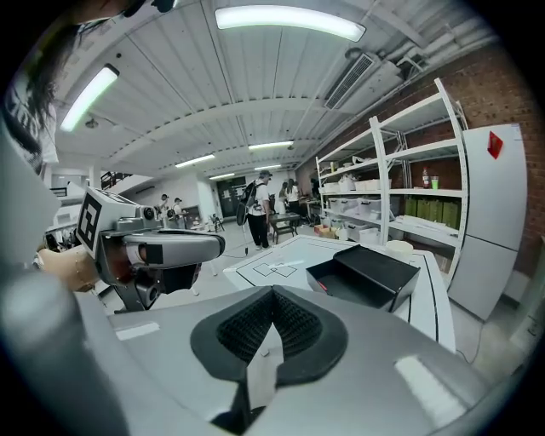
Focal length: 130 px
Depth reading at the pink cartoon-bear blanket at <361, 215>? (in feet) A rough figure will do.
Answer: There isn't a pink cartoon-bear blanket in this view.
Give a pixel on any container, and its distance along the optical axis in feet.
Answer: <366, 275>, 1 ft
